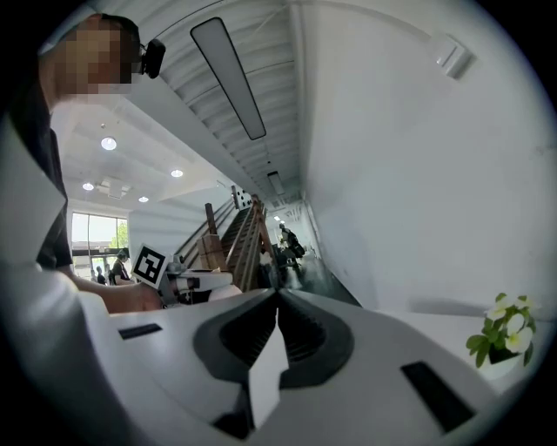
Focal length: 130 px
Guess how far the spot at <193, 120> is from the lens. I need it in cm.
110.8 cm
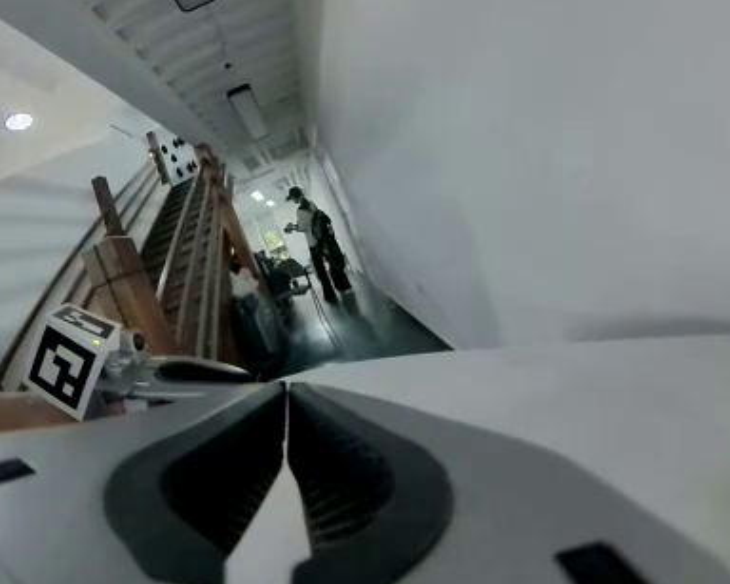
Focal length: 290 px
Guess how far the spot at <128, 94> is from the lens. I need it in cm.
122.9 cm
